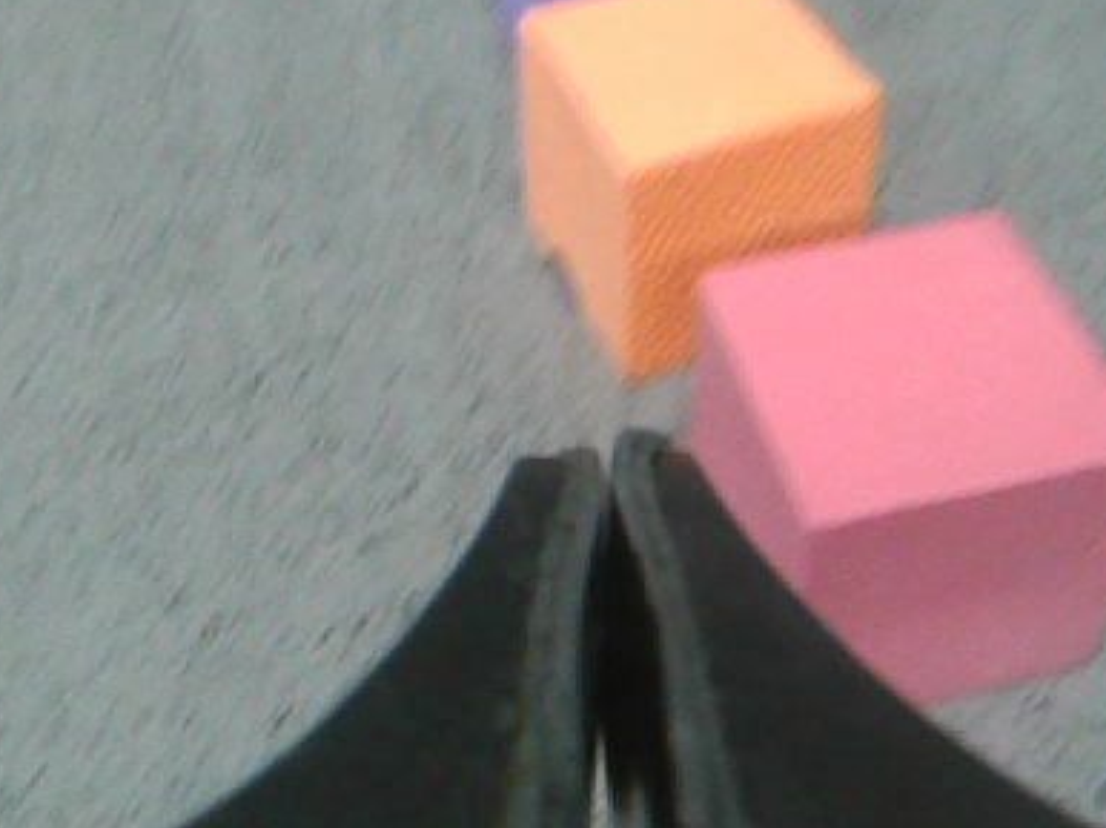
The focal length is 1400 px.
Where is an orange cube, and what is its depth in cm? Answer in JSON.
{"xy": [703, 127], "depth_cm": 28.7}
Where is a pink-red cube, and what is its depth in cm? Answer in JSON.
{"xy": [915, 425], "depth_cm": 22.4}
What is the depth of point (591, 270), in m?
0.316
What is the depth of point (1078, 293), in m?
0.331
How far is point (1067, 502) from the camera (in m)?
0.222
